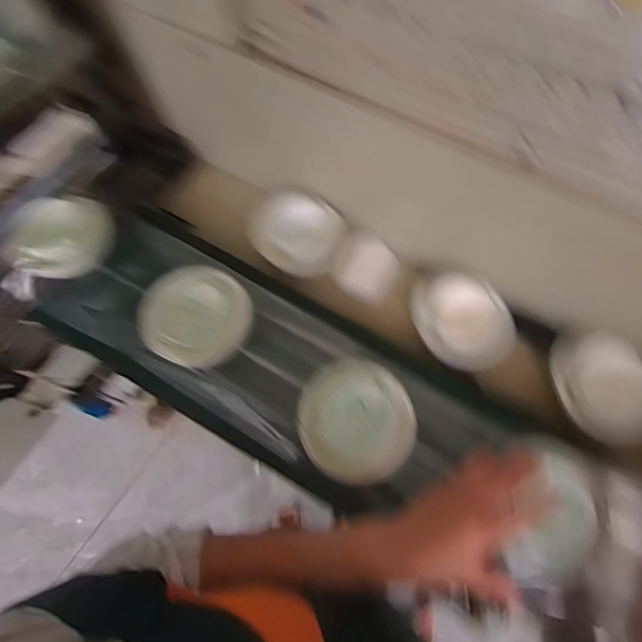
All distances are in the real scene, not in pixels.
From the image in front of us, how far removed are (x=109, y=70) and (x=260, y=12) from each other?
0.886 ft

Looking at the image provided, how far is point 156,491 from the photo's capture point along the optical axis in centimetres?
130.5

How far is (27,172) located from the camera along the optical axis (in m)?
0.591

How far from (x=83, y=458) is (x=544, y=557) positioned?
4.304 feet

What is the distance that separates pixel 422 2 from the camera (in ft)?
1.182

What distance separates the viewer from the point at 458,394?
0.602 m

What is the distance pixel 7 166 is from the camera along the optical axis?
578 millimetres

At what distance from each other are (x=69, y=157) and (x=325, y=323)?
15.97 inches

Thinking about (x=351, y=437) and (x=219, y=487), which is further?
(x=219, y=487)

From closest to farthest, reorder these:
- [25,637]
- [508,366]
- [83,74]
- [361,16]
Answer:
1. [25,637]
2. [361,16]
3. [508,366]
4. [83,74]

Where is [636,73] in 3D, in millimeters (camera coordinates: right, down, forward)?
(229, -179, 308)

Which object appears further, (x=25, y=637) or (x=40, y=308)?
(x=40, y=308)

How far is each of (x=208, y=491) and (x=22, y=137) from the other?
1.006 metres

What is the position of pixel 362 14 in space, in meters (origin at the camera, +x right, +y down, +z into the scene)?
(0.039, -0.271, 0.396)

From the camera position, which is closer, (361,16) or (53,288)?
(361,16)

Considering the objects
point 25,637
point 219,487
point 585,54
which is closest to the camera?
point 25,637

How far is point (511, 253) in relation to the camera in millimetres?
576

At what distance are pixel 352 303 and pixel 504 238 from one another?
0.220 meters

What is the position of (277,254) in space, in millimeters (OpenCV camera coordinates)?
(-54, -85, 582)

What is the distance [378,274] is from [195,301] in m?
0.244

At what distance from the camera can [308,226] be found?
0.584 meters

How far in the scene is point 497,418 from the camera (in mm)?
583

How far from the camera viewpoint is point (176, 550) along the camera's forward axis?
13.52 inches
